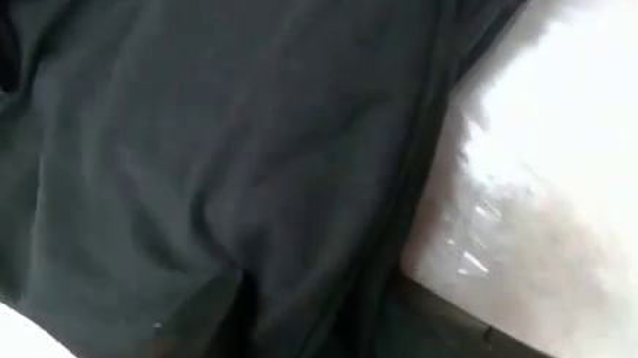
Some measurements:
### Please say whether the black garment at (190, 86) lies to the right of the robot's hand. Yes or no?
No

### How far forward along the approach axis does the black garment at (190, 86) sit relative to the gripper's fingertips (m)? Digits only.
0.019

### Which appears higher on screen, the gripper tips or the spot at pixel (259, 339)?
The gripper tips

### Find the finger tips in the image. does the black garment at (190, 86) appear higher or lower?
Higher

